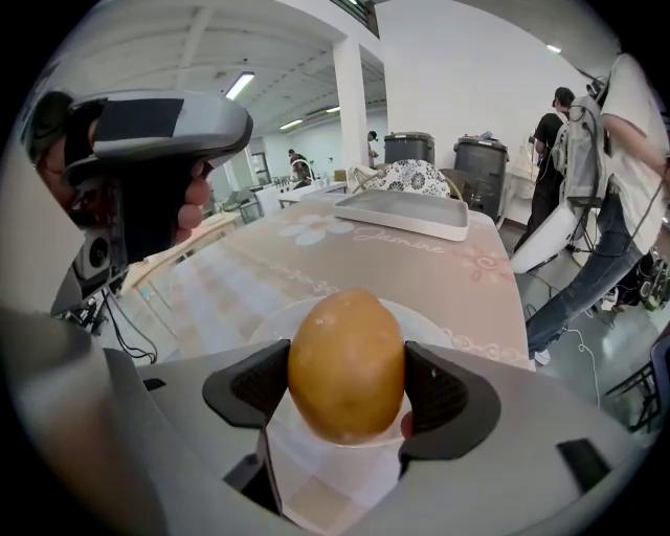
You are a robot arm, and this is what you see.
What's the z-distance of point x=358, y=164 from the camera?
121.6 centimetres
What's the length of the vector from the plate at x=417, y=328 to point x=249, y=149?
609.1 centimetres
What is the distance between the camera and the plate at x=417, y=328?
12.3 centimetres
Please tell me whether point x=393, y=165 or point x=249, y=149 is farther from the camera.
point x=249, y=149
